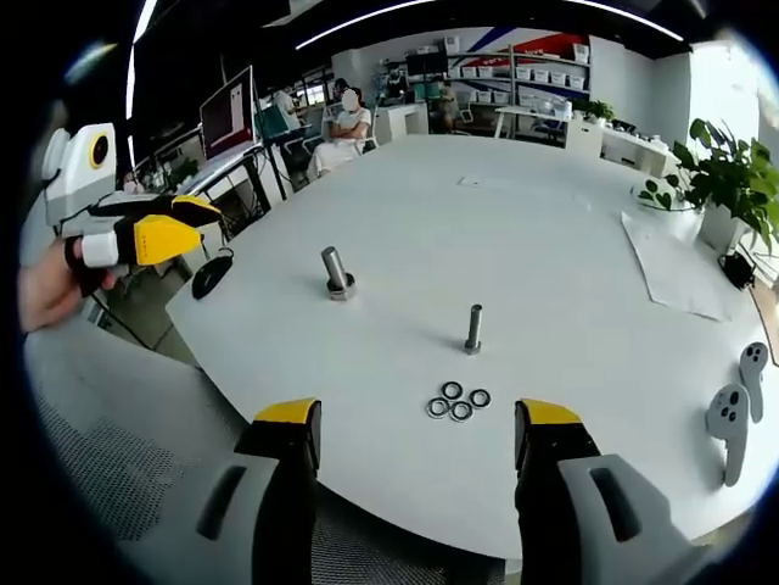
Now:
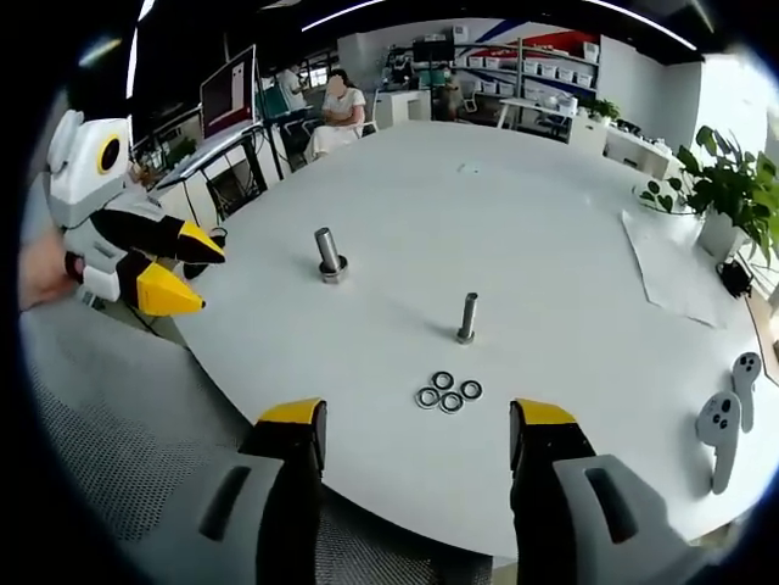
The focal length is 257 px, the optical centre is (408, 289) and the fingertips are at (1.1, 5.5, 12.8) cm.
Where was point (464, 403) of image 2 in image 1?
[473, 412]
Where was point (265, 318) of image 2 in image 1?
[275, 336]
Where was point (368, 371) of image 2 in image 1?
[377, 384]
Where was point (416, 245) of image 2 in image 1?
[421, 260]
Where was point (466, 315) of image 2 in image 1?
[472, 326]
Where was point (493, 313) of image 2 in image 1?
[498, 323]
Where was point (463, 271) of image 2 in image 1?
[467, 283]
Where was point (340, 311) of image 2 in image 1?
[347, 327]
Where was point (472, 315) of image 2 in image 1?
[478, 325]
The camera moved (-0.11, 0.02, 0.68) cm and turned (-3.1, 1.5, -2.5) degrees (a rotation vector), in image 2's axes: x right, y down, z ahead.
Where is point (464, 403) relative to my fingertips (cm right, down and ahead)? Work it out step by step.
Same point in image 1: (473, 412)
Lens distortion: small
Corrected for the turn = (473, 412) rotated by (3.1, -1.5, 2.5) degrees = (459, 397)
Parallax in y = 397 - 403 = -6 px, too small to triangulate
Depth by eye ≈ 19.6 cm
Right of the camera ≈ 4.7 cm
Down from the camera ≈ 9.5 cm
Offset = (right, down, depth) - fingertips = (4.7, 9.5, 19.6) - (1.1, 5.5, 12.8) = (3.6, 4.0, 6.8) cm
Would the fingertips close on that exact spot? no
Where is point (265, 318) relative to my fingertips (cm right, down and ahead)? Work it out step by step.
Same point in image 1: (275, 336)
Lens distortion: too large to triangulate
Depth by eye ≈ 27.5 cm
Right of the camera ≈ -17.2 cm
Down from the camera ≈ 3.5 cm
Offset = (right, down, depth) - fingertips = (-17.2, 3.5, 27.5) - (1.1, 5.5, 12.8) = (-18.3, -2.0, 14.7) cm
Would the fingertips close on that exact spot? no
